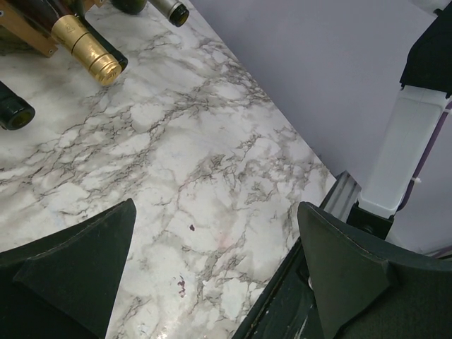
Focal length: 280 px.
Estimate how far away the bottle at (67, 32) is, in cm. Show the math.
Physical span: about 2.8 cm
Edge pixels: (59, 42), (78, 20)
Span in pixels = sqrt((78 - 59)^2 + (42 - 20)^2) = 29 px
Distance from the camera = focal length * physical span / span in pixels = 280 * 2.8 / 29 = 27.0 cm
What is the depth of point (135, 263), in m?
0.33
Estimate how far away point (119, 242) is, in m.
0.13
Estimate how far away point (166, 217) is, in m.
0.38
